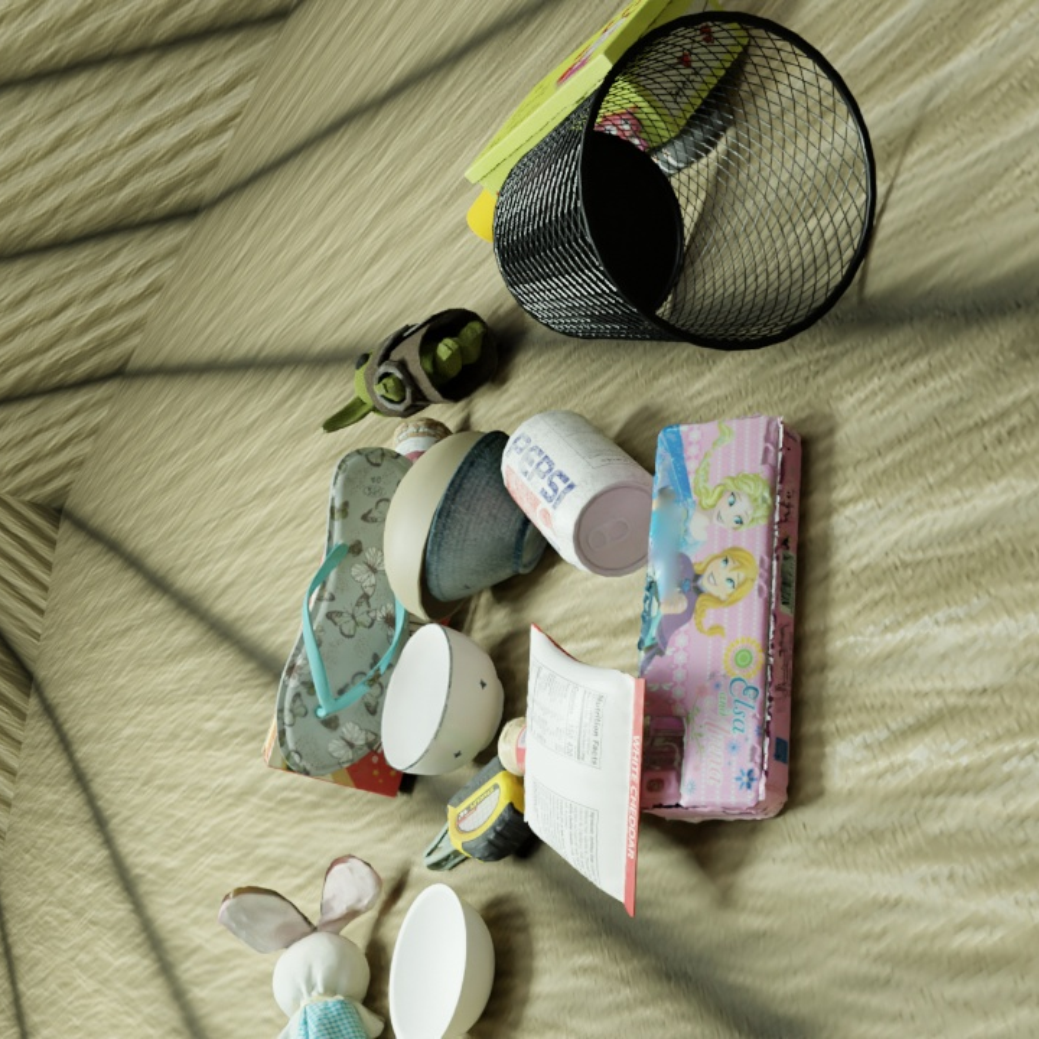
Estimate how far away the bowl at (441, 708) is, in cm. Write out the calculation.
Endpoints: (441, 625), (441, 775)
Real size ≈ 11.4 cm
Size in pixels = 775 - 625 = 150 px
Focal length ≈ 1320 px
Distance from the camera = focal length * real size / size in pixels = 1320 * 11.4 / 150 = 100.3 cm
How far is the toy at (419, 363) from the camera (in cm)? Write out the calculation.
Endpoints: (321, 427), (496, 352)
Real size ≈ 17.3 cm
Size in pixels = sqrt((496 - 321)^2 + (427 - 352)^2) = 190 px
Distance from the camera = focal length * real size / size in pixels = 1320 * 17.3 / 190 = 120.2 cm
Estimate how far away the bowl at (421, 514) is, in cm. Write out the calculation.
Endpoints: (447, 435), (418, 620)
Real size ≈ 14.4 cm
Size in pixels = sqrt((447 - 418)^2 + (620 - 435)^2) = 187 px
Distance from the camera = focal length * real size / size in pixels = 1320 * 14.4 / 187 = 101.6 cm
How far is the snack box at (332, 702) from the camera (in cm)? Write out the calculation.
Endpoints: (349, 545), (292, 774)
Real size ≈ 19.7 cm
Size in pixels = sqrt((349 - 292)^2 + (774 - 545)^2) = 236 px
Distance from the camera = focal length * real size / size in pixels = 1320 * 19.7 / 236 = 110.2 cm
